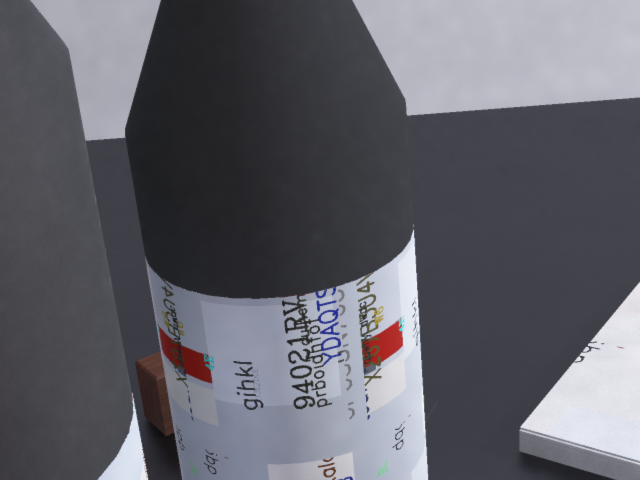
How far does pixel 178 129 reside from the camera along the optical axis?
294mm

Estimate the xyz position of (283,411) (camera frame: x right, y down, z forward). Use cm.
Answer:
(-1.0, 4.6, 31.9)

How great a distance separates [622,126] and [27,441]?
64.1cm

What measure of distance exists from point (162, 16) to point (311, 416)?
0.367ft

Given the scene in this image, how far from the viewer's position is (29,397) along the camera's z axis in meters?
0.213

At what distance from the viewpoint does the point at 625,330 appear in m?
0.540

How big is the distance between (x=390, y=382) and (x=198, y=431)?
0.182 feet

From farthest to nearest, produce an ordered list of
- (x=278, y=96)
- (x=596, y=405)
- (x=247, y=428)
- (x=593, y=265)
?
(x=593, y=265), (x=596, y=405), (x=247, y=428), (x=278, y=96)

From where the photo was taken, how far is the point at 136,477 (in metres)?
0.251

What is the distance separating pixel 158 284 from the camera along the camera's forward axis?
1.059 ft

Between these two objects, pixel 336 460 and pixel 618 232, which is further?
pixel 618 232

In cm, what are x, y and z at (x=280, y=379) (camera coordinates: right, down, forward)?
(-1.0, 3.7, 31.5)

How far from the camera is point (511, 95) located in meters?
0.877

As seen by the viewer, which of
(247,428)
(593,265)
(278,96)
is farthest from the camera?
(593,265)

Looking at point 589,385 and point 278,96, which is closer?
point 278,96

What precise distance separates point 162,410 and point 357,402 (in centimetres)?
20.3

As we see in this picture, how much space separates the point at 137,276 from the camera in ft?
2.152

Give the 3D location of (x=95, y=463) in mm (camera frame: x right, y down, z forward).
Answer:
(-43, 43, 232)

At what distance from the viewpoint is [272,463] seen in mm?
327

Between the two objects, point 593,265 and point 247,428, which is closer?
point 247,428

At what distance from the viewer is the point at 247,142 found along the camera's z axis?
288 millimetres

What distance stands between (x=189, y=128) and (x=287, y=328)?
0.057 metres

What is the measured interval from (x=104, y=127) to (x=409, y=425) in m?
0.593
